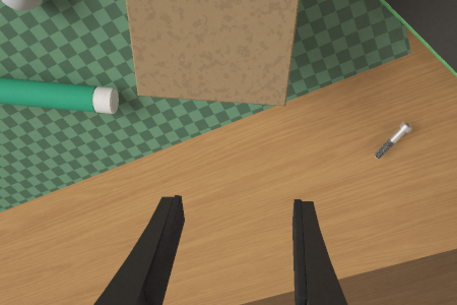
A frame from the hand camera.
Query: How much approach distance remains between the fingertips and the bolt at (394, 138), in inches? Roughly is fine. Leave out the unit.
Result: 7
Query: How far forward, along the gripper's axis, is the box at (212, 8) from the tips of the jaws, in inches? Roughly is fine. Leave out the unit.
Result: 4
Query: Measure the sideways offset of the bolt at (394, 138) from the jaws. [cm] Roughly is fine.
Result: 10 to the right
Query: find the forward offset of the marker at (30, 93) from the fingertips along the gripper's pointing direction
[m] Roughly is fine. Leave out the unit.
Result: 0.16
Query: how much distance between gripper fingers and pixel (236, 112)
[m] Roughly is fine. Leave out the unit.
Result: 0.19
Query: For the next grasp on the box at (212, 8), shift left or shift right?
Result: left
